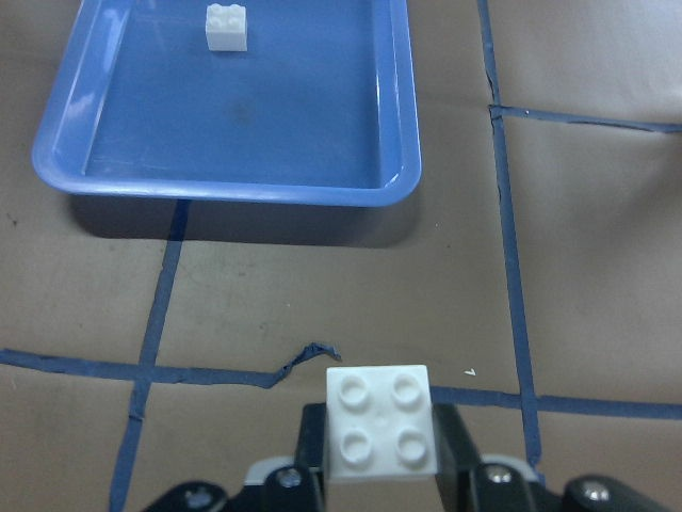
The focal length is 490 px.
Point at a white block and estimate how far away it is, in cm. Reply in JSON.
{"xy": [379, 424], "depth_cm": 14.2}
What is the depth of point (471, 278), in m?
0.342
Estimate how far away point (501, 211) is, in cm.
37.0
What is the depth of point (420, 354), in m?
0.316
